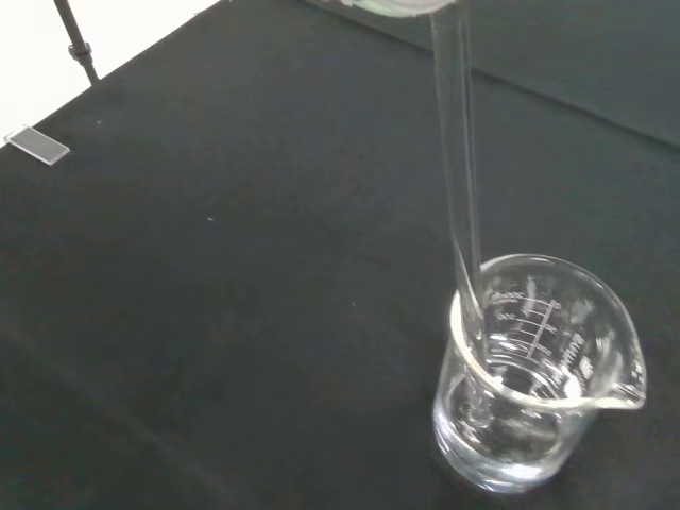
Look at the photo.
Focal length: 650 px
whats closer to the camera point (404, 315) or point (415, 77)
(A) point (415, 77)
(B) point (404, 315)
B

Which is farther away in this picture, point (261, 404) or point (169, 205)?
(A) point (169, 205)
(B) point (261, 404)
A

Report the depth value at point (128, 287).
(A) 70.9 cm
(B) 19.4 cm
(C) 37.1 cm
C

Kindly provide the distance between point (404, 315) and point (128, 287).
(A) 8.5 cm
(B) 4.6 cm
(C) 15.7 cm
C

